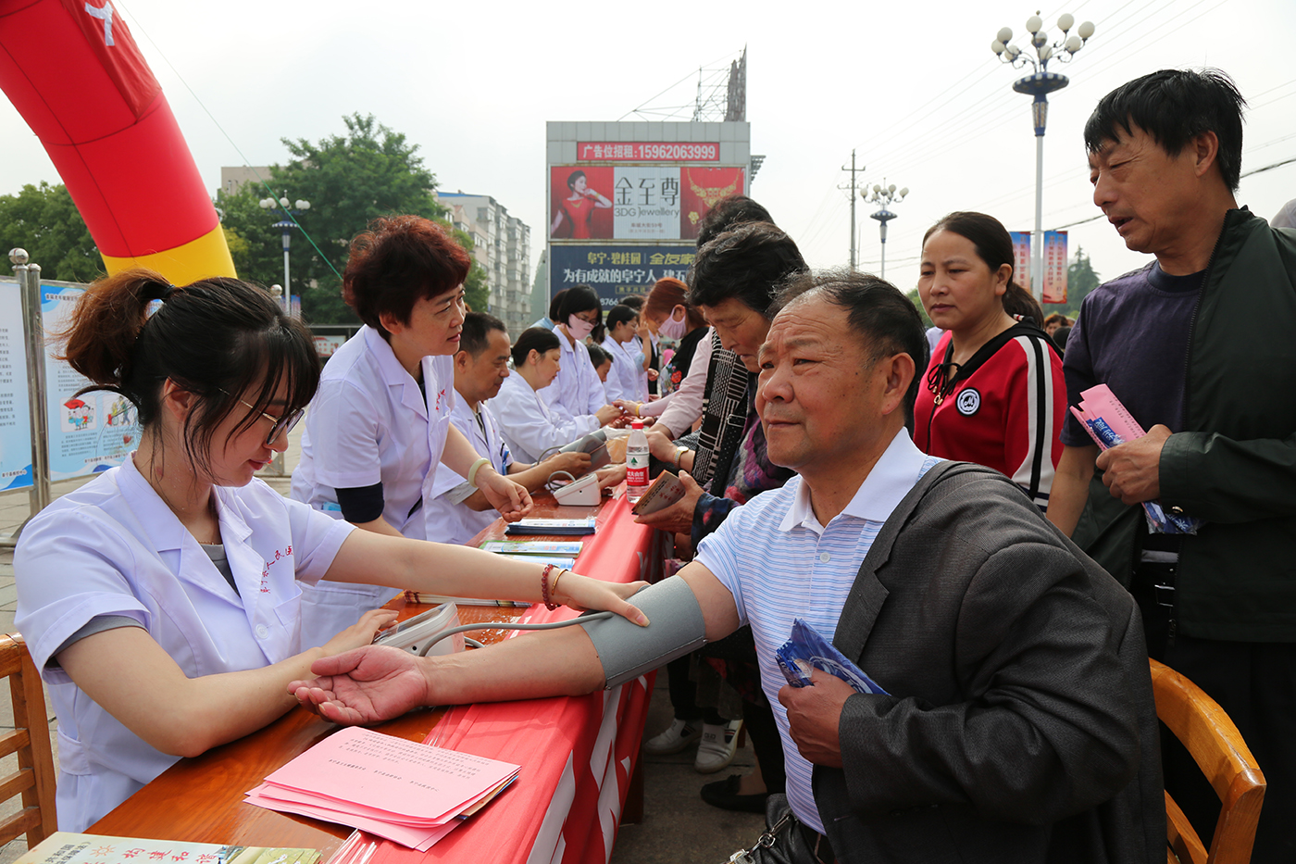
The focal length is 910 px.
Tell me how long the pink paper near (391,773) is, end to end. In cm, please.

24.5

